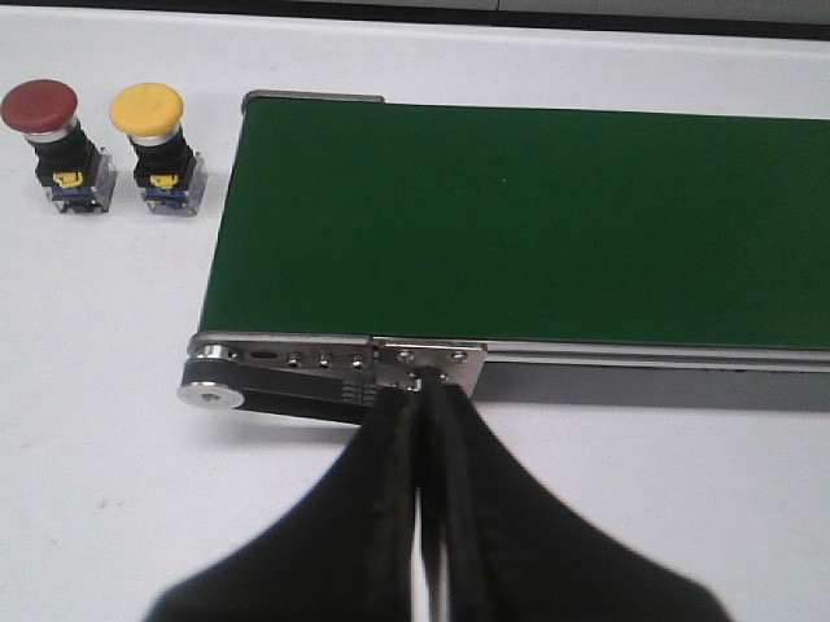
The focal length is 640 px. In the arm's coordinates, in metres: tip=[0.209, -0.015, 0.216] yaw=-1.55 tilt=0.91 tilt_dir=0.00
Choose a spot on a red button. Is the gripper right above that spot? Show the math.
Red button: at (35, 106)
Where the gripper would land: (387, 598)
Gap right in the picture ≈ -0.196 m
Gap up in the picture ≈ 0.223 m
Picture right, in the arm's axes = (cos(yaw), sin(yaw)) = (cos(-1.55), sin(-1.55)) = (0.021, -1.000)
Picture up, in the arm's axes = (-sin(yaw), cos(yaw)) = (1.000, 0.021)
Move = gap right · picture right + gap up · picture up = -0.196 · (0.021, -1.000) + 0.223 · (1.000, 0.021) = (0.219, 0.201) m
Goal = tip + move = (0.209, -0.015) + (0.219, 0.201) = (0.428, 0.186) m
Distance to move = √(0.219² + 0.201²) = 0.297 m
Lined up (within 0.02 m)? 0.297 ≥ 0.02, so no
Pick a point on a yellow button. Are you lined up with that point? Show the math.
Yellow button: at (148, 109)
Where the gripper would land: (387, 598)
Gap right in the picture ≈ -0.138 m
Gap up in the picture ≈ 0.227 m
Picture right, in the arm's axes = (cos(yaw), sin(yaw)) = (cos(-1.55), sin(-1.55)) = (0.021, -1.000)
Picture up, in the arm's axes = (-sin(yaw), cos(yaw)) = (1.000, 0.021)
Move = gap right · picture right + gap up · picture up = -0.138 · (0.021, -1.000) + 0.227 · (1.000, 0.021) = (0.224, 0.143) m
Goal = tip + move = (0.209, -0.015) + (0.224, 0.143) = (0.433, 0.128) m
Distance to move = √(0.224² + 0.143²) = 0.266 m
Lined up (within 0.02 m)? 0.266 ≥ 0.02, so no
